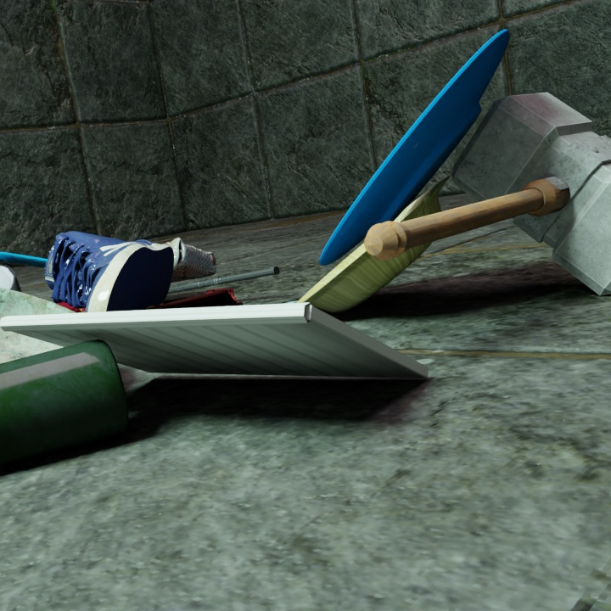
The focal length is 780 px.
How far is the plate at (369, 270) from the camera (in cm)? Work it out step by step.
Opposite edges: (299, 299), (446, 180)
Actual size ≈ 17.0 cm
Apparent size = √((446 - 299)² + (299 - 180)²) = 189 px
Depth = focal length · actual size / apparent size = 780 · 17.0 / 189 = 70.2 cm
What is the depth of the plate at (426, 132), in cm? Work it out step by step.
Opposite edges: (509, 31), (323, 265)
Actual size ≈ 23.9 cm
Apparent size = √((509 - 323)² + (265 - 31)²) = 299 px
Depth = focal length · actual size / apparent size = 780 · 23.9 / 299 = 62.3 cm
